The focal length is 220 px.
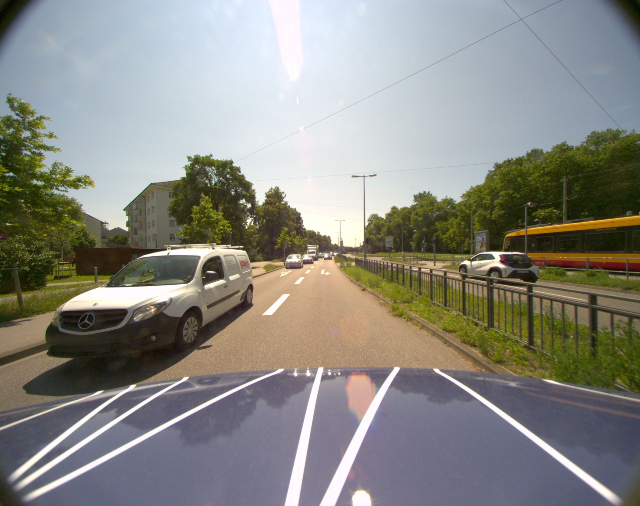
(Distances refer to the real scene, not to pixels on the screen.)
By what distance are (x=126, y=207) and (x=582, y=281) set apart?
80536 millimetres

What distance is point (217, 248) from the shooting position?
25277 mm

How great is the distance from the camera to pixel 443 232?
2927 inches

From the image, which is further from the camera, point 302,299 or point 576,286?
point 576,286

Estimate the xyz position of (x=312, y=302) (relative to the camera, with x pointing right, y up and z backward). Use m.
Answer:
(-0.31, -1.58, -7.61)

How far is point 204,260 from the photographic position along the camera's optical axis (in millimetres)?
4796

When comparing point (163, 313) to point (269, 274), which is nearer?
point (163, 313)

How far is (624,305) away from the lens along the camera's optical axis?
6763 millimetres

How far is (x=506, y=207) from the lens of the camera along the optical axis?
172 ft

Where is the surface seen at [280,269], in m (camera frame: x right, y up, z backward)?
(-4.22, -1.42, -23.21)

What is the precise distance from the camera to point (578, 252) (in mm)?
15361

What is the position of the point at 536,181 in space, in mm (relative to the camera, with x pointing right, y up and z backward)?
(45057, 15568, -47132)

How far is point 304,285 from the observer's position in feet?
38.4

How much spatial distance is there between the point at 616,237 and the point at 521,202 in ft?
154

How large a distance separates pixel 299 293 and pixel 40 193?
27.1 ft

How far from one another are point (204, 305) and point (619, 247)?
2475 cm

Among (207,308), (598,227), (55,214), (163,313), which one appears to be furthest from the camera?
(598,227)

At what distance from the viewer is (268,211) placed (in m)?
45.7

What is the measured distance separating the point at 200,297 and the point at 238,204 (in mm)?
24413

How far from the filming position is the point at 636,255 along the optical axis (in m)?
12.4

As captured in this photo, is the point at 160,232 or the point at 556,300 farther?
the point at 160,232

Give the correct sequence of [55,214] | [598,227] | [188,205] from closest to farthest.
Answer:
1. [55,214]
2. [598,227]
3. [188,205]

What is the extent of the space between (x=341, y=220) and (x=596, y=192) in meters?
47.3
